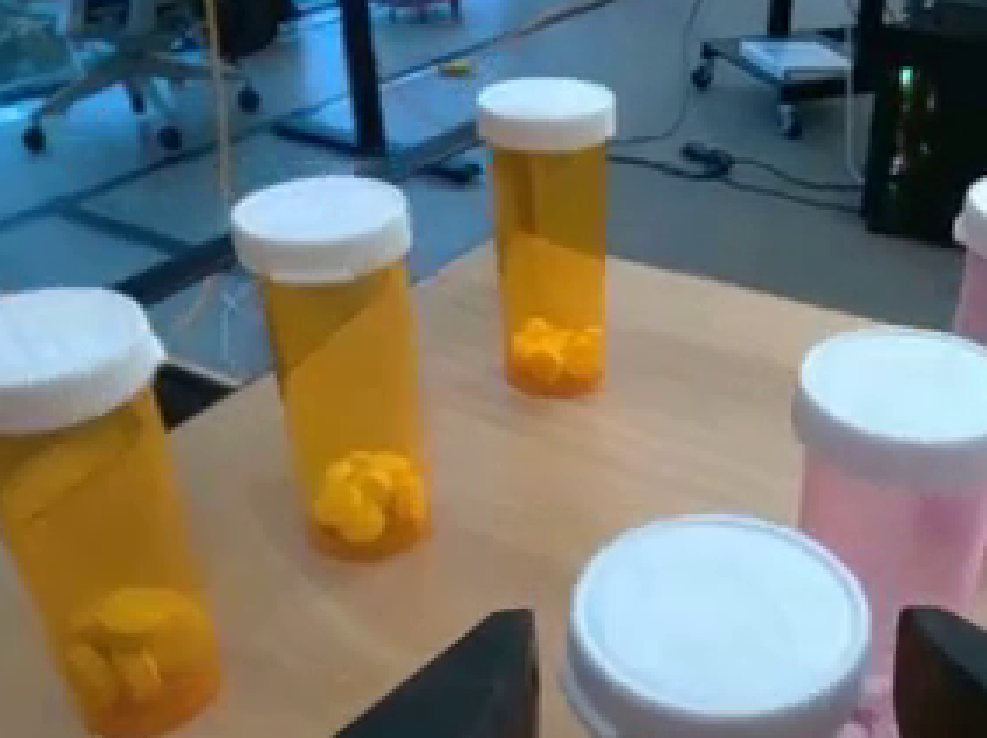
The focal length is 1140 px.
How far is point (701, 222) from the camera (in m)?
2.756
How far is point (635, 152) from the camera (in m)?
3.151
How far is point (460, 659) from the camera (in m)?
0.092
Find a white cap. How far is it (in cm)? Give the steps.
Position in the image: (719, 631)
Opposite edges: (571, 614), (861, 662)
Size in the image = sqrt((861 - 571)^2 + (662 - 614)^2) = 294 px
Physical size: about 2.6 cm
Distance from the camera = focal length * physical size / size in the image = 1140 * 2.6 / 294 = 10.1 cm
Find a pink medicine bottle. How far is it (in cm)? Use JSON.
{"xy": [904, 400], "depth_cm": 13.0}
